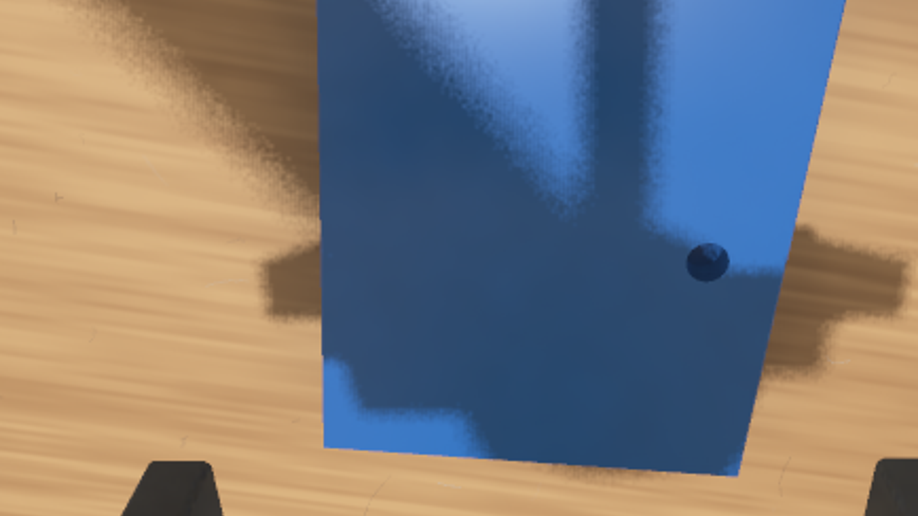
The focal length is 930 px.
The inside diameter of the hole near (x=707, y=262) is 0.01 metres.
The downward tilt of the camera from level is 65°.
